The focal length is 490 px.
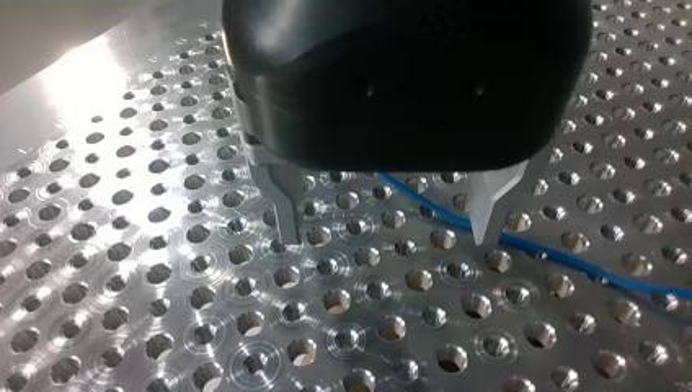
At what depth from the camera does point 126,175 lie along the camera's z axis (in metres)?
0.21

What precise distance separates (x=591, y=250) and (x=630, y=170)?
46 millimetres

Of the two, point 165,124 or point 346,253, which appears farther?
point 165,124

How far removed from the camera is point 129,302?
0.17 metres

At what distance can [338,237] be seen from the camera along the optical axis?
0.591 ft

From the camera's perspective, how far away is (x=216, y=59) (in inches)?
10.34

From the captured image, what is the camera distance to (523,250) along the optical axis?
0.17 metres

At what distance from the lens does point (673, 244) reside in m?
0.17

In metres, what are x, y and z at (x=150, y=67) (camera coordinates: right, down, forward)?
(-0.105, -0.075, 0.262)

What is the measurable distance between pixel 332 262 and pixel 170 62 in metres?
0.16

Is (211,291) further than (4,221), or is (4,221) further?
(4,221)

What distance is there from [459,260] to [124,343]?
11.3 cm

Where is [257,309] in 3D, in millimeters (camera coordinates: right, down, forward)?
(-31, 32, 163)

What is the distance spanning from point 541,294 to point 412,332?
0.144 ft

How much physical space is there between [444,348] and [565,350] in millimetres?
35

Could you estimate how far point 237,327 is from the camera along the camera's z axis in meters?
0.16

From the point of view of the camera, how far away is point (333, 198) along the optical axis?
19.3cm

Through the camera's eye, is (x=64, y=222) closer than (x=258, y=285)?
No

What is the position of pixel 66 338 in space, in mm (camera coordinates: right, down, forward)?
(-92, 41, 160)

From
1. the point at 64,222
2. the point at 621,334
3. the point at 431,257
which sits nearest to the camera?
the point at 621,334

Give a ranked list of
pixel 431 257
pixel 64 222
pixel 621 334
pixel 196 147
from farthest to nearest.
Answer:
pixel 196 147, pixel 64 222, pixel 431 257, pixel 621 334

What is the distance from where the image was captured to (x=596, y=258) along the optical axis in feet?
0.55
